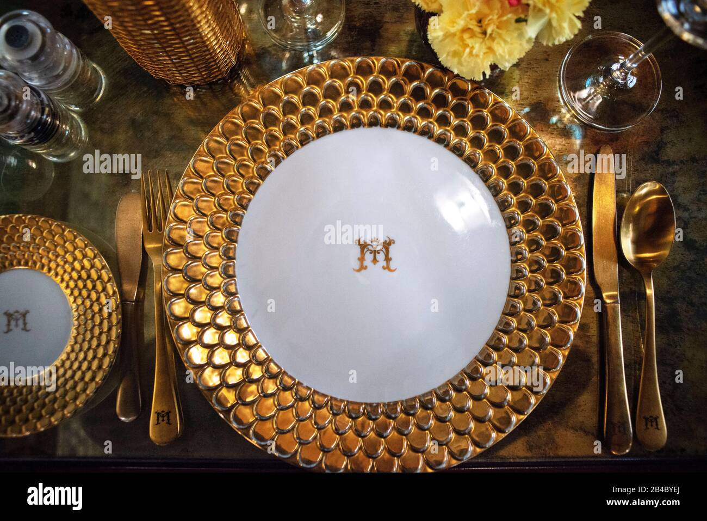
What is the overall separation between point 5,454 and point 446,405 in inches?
17.0

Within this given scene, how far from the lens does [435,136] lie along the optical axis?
405mm

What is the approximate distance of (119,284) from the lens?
42 centimetres

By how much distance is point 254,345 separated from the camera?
1.26ft

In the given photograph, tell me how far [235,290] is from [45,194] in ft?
0.82

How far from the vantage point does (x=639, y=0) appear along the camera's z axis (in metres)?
0.45

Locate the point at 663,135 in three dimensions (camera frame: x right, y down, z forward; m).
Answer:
(0.33, -0.13, 0.45)

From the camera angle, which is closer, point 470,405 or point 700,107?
point 470,405

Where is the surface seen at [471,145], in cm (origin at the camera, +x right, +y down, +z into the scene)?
(12, -11, 41)

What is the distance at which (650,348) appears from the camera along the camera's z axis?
0.40m

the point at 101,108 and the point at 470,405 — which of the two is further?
the point at 101,108

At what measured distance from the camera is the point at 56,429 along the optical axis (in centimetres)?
41

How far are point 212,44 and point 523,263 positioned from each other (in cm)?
35

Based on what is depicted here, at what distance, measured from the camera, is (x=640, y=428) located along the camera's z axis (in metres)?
0.40

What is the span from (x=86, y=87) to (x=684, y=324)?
670 millimetres

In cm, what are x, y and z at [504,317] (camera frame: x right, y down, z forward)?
(14, 5, 39)

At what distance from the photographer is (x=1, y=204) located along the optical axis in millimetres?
447

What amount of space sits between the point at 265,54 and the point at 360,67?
12 centimetres

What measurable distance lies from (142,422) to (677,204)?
1.94 feet

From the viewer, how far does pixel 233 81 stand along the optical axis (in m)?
0.44
